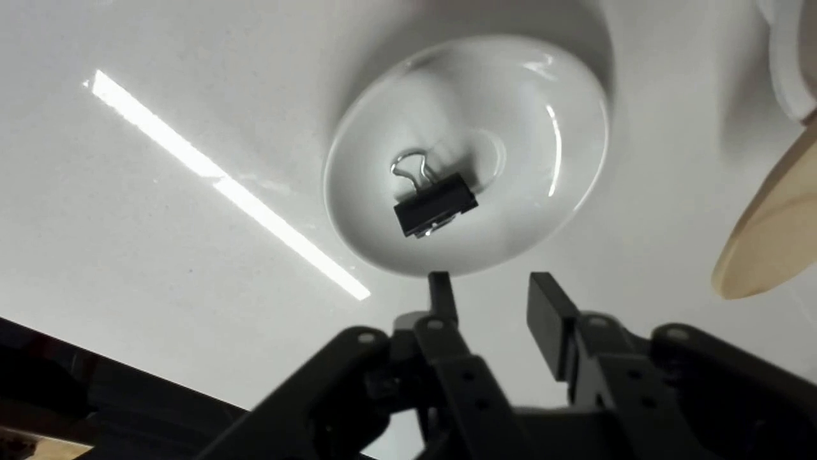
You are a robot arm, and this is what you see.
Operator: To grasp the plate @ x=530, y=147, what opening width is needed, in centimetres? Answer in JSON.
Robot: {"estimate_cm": 11.5}
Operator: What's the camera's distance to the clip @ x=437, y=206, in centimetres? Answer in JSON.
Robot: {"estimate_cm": 19.5}
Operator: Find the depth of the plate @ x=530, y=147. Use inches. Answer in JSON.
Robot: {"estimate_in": 7.8}
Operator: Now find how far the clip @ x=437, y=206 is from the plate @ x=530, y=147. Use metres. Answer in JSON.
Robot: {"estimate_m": 0.047}
